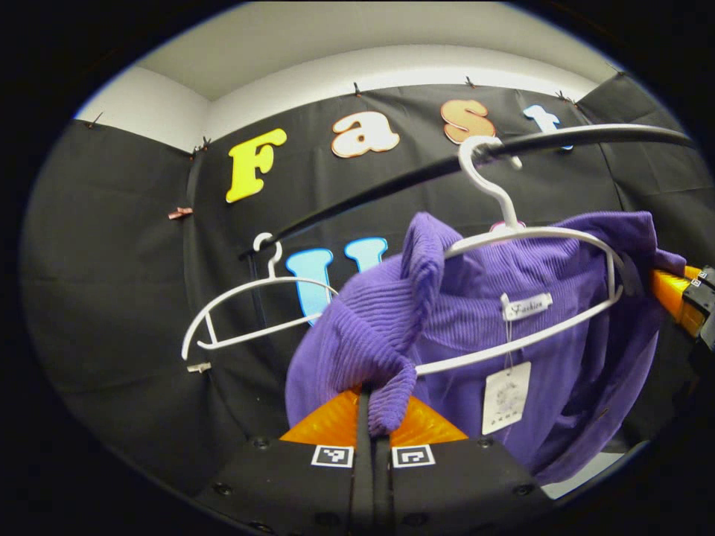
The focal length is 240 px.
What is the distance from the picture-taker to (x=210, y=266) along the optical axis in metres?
0.832

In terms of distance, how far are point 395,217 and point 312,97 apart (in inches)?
30.72

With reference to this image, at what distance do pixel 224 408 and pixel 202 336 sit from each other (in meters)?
0.397

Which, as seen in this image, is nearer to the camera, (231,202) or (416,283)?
(416,283)

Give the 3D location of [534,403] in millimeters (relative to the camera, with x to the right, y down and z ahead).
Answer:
(185, 164, 160)

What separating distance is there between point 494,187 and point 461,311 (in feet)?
0.363

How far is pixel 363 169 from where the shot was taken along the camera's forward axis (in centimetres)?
72.2

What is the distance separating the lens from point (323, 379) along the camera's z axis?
127mm

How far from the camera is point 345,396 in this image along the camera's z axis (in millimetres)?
113

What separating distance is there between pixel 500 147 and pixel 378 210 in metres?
0.572

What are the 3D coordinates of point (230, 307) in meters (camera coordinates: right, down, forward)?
(-0.495, 0.171, 0.821)

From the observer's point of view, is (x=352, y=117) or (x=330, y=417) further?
(x=352, y=117)

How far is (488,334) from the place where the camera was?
163mm

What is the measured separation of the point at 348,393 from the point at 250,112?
52.62 inches

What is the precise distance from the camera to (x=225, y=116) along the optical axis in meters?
0.915

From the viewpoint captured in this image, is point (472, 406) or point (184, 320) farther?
point (184, 320)

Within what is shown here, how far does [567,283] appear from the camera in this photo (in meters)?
0.159

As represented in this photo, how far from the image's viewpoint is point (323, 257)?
72.9cm

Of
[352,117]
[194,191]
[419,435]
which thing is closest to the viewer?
[419,435]

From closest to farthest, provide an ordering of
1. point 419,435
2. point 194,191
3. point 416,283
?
point 419,435, point 416,283, point 194,191

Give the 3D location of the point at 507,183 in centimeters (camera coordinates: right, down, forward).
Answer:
(46.8, -30.9, 60.1)

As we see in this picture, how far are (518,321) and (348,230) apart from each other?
61.0 cm

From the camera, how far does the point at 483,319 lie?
0.165 metres
